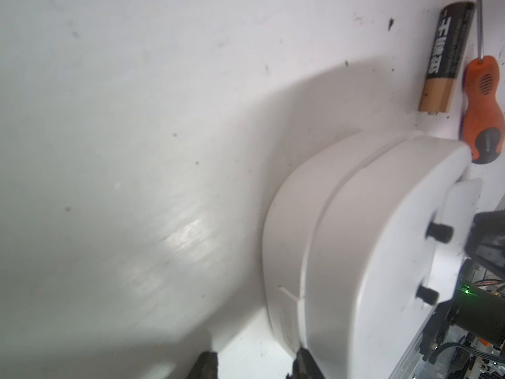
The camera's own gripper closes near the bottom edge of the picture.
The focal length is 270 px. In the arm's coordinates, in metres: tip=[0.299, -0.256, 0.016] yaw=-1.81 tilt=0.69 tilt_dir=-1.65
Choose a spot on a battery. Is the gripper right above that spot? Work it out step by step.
Battery: pixel (447, 57)
Going straight down, the gripper lands at: (237, 342)
Error right in the image ≈ 0.129 m
Error up in the image ≈ 0.101 m
Image right, in the arm's axes = (cos(yaw), sin(yaw)) = (cos(-1.81), sin(-1.81)) = (-0.237, -0.972)
Image up, in the arm's axes = (-sin(yaw), cos(yaw)) = (0.972, -0.237)
Move = error right × image right + error up × image up = 0.129 × (-0.237, -0.972) + 0.101 × (0.972, -0.237) = (0.068, -0.149) m
New position = tip + move = (0.299, -0.256) + (0.068, -0.149) = (0.367, -0.405) m
Length of the move = √(0.068² + (-0.149)²) = 0.164 m
Lined up (within 0.02 m)? 0.164 ≥ 0.02, so no
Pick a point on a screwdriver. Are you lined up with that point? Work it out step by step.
Screwdriver: pixel (483, 108)
Going straight down, the gripper lands at: (237, 342)
Error right in the image ≈ 0.213 m
Error up in the image ≈ 0.077 m
Image right, in the arm's axes = (cos(yaw), sin(yaw)) = (cos(-1.81), sin(-1.81)) = (-0.237, -0.972)
Image up, in the arm's axes = (-sin(yaw), cos(yaw)) = (0.972, -0.237)
Move = error right × image right + error up × image up = 0.213 × (-0.237, -0.972) + 0.077 × (0.972, -0.237) = (0.024, -0.225) m
New position = tip + move = (0.299, -0.256) + (0.024, -0.225) = (0.323, -0.481) m
Length of the move = √(0.024² + (-0.225)²) = 0.226 m
Lined up (within 0.02 m)? 0.226 ≥ 0.02, so no
